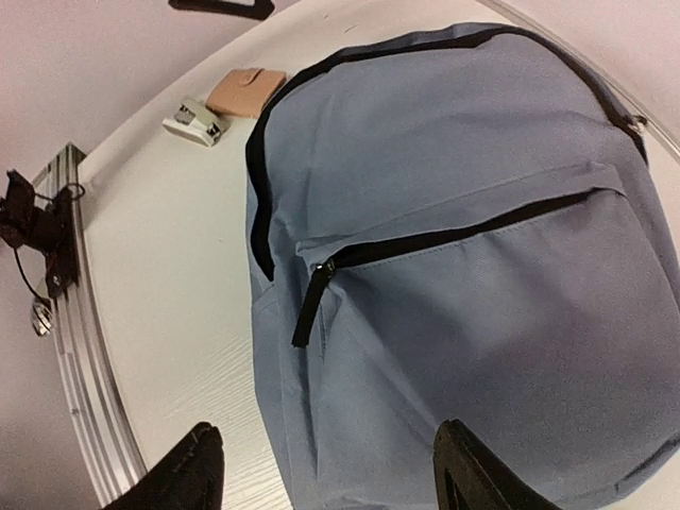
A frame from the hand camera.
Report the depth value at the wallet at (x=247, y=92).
The z-distance from the camera to the wallet at (x=247, y=92) is 45.0 centimetres.
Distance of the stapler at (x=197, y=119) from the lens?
The distance from the camera to the stapler at (x=197, y=119) is 45.3 centimetres.
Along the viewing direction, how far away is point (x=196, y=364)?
The distance between the lens and point (x=196, y=364) is 35.9 centimetres.
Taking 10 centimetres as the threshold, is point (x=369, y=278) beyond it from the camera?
Yep
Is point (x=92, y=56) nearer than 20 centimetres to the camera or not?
Nope
